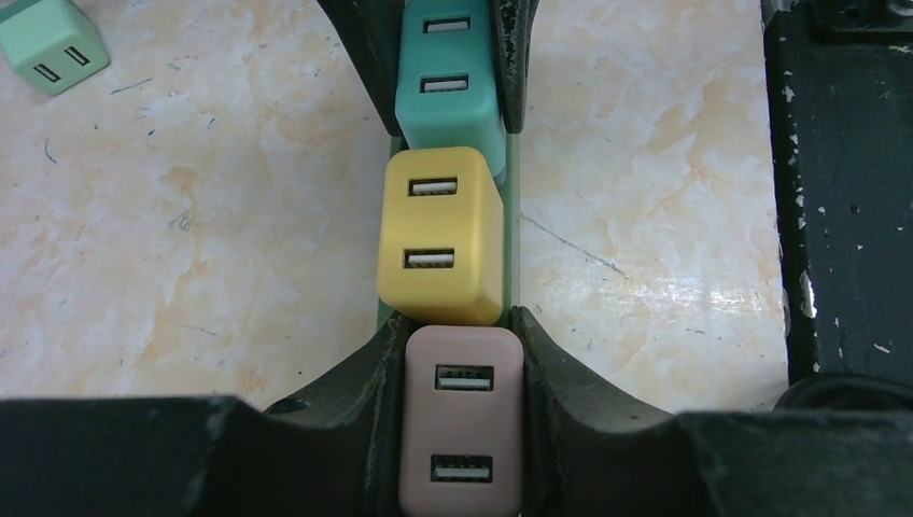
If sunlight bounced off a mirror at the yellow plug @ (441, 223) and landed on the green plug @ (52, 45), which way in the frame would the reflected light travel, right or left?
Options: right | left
left
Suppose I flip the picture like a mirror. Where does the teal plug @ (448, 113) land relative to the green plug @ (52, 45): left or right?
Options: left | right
left
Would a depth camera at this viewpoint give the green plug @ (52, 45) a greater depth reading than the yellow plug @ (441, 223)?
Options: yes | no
yes
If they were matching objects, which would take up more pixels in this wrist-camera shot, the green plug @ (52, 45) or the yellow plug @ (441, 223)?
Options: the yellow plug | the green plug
the yellow plug
